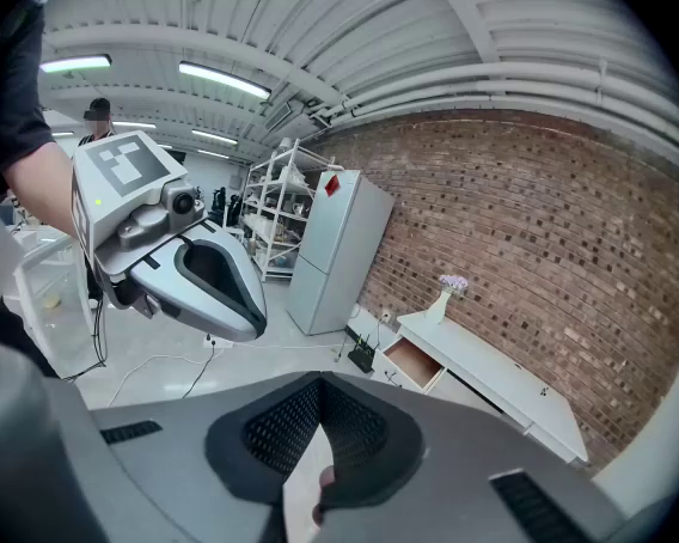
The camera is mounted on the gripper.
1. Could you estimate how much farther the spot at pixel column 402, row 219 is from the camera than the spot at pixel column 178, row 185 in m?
1.61 metres
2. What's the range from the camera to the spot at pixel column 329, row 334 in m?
1.91 metres
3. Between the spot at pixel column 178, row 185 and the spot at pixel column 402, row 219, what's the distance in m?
1.83 metres
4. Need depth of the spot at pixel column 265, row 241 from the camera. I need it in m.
2.55 metres
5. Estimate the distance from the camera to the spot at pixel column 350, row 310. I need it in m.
1.99 metres
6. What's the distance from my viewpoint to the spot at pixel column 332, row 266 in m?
1.55 metres
